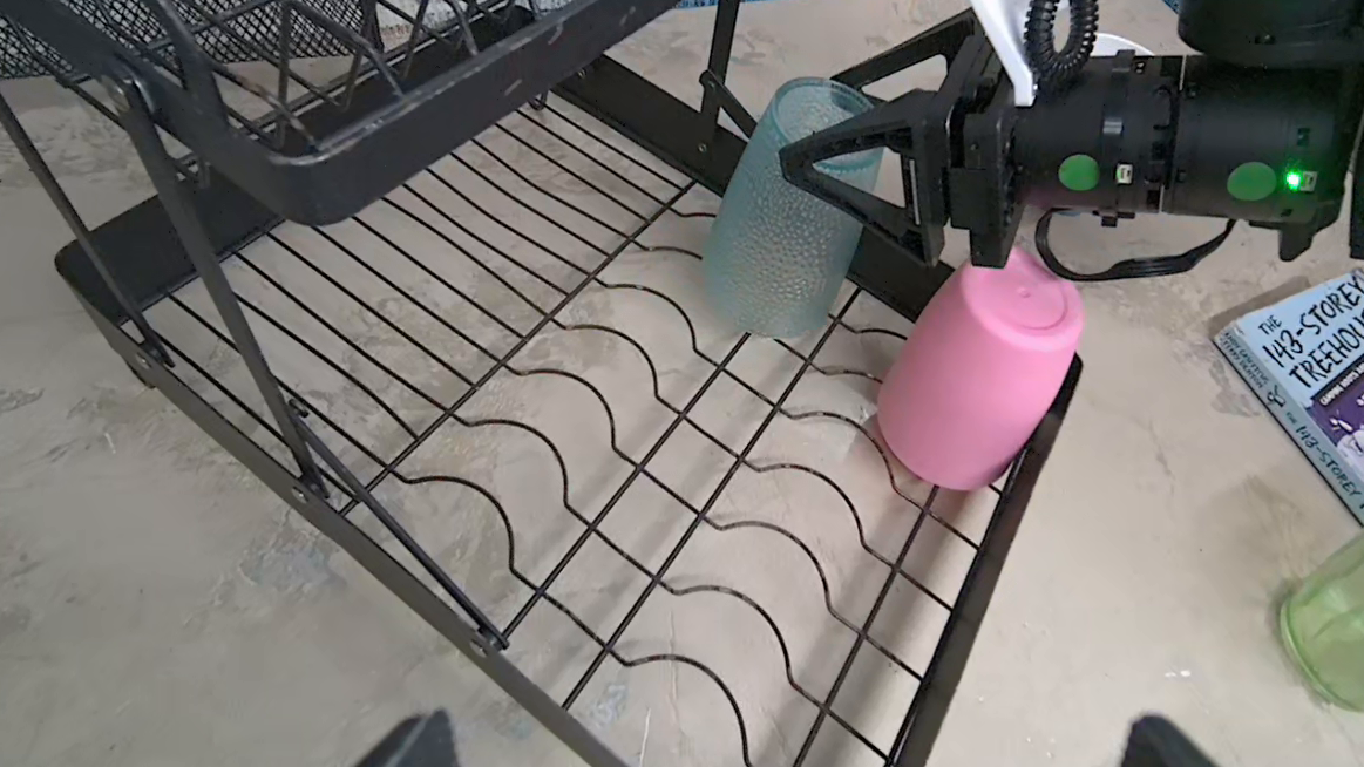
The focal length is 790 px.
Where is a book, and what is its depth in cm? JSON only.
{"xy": [1346, 371], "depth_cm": 51.1}
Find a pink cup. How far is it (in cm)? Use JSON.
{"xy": [971, 385], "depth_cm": 35.8}
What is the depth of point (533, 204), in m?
0.47
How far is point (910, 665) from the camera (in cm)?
36.4
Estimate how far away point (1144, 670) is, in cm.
39.5
